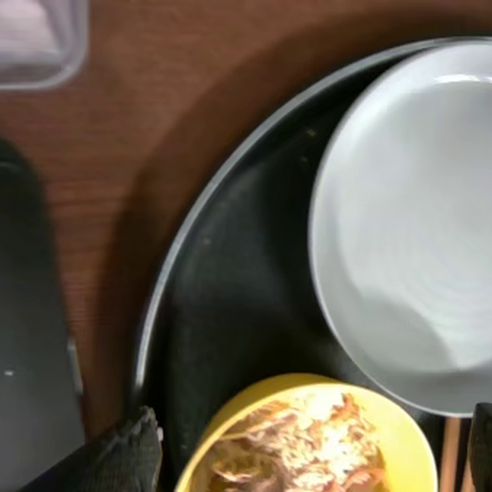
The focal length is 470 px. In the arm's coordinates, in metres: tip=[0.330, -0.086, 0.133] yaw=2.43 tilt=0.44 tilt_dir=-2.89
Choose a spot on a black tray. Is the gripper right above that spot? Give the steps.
Black tray: pixel (235, 328)
Going straight down, the gripper lands at: (239, 303)
Gap right in the picture ≈ -0.002 m
Gap up in the picture ≈ -0.013 m
Picture right, in the arm's axes = (cos(yaw), sin(yaw)) = (cos(2.43), sin(2.43)) = (-0.757, 0.653)
Picture up, in the arm's axes = (-sin(yaw), cos(yaw)) = (-0.653, -0.757)
Move = gap right * picture right + gap up * picture up = -0.002 * (-0.757, 0.653) + (-0.013) * (-0.653, -0.757) = (0.010, 0.009) m
Target = tip + move = (0.330, -0.086) + (0.010, 0.009) = (0.340, -0.077) m
Distance to move = sqrt(0.010^2 + 0.009^2) = 0.013 m
Lined up (within 0.02 m)? 0.013 < 0.02, so yes
